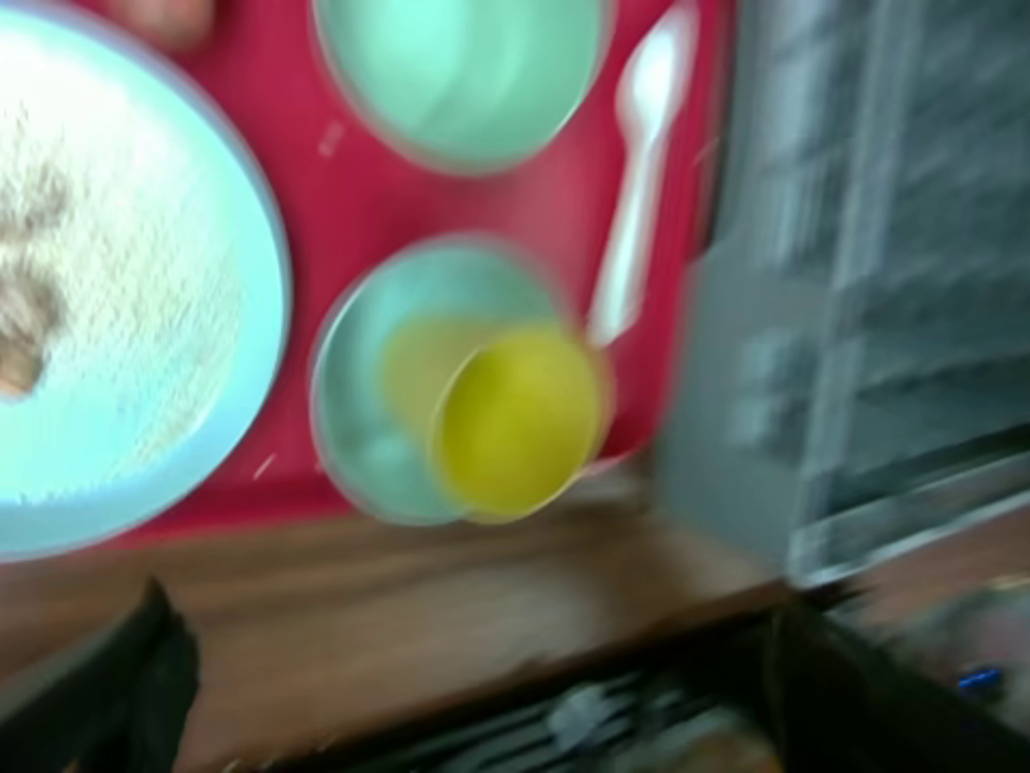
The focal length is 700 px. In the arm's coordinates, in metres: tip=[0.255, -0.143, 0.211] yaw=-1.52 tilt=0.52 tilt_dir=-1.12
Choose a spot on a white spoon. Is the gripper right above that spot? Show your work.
White spoon: pixel (653, 86)
Spot straight below the gripper: (227, 348)
Offset right in the image ≈ 0.207 m
Offset up in the image ≈ 0.114 m
Image right, in the arm's axes = (cos(yaw), sin(yaw)) = (cos(-1.52), sin(-1.52)) = (0.051, -0.999)
Image up, in the arm's axes = (-sin(yaw), cos(yaw)) = (0.999, 0.051)
Move = offset right · image right + offset up · image up = 0.207 · (0.051, -0.999) + 0.114 · (0.999, 0.051) = (0.124, -0.201) m
New position = tip + move = (0.255, -0.143) + (0.124, -0.201) = (0.379, -0.344) m
Length of the move = √(0.124² + (-0.201)²) = 0.236 m
Lined up (within 0.02 m)? 0.236 ≥ 0.02, so no
